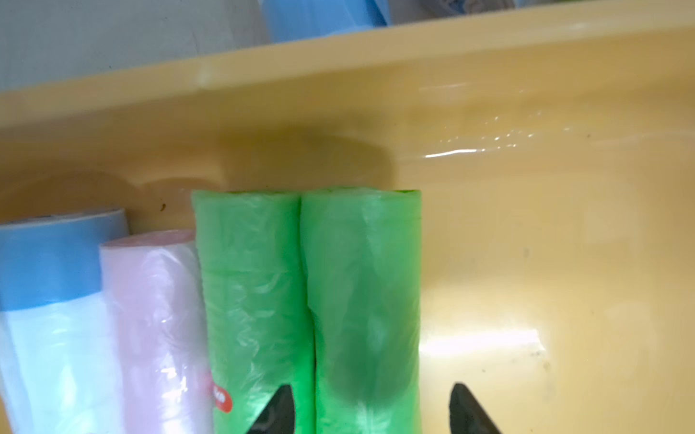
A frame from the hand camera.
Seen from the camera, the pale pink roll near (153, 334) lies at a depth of 12.7 cm.
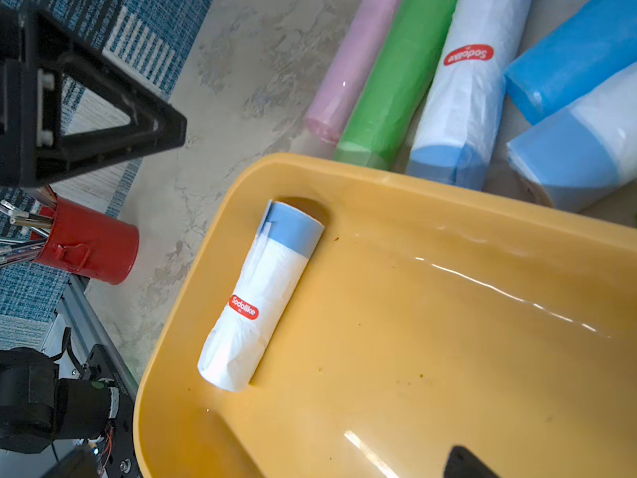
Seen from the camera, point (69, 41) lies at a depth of 13.7 cm.
